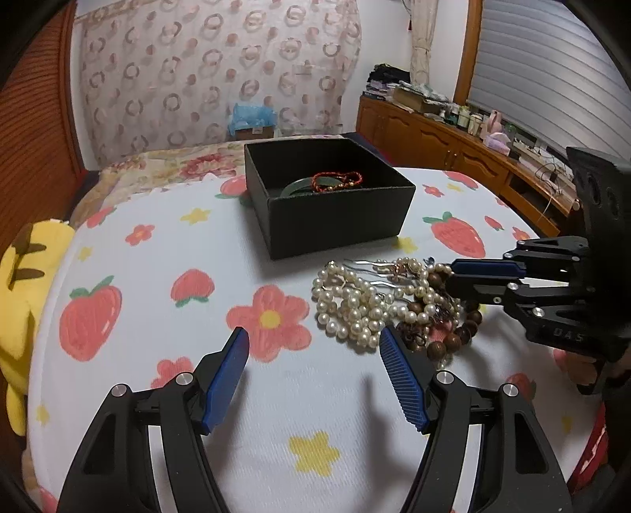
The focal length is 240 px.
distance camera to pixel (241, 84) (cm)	143
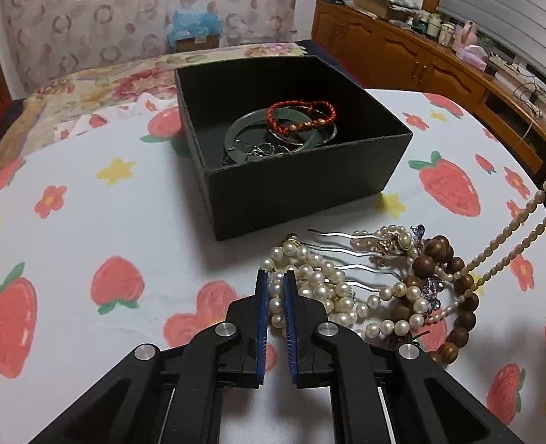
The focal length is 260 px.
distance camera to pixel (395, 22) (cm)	111
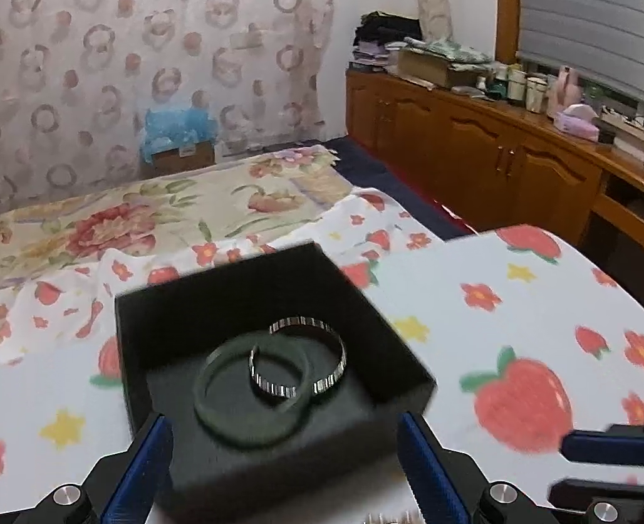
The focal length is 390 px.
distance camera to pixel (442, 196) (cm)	170
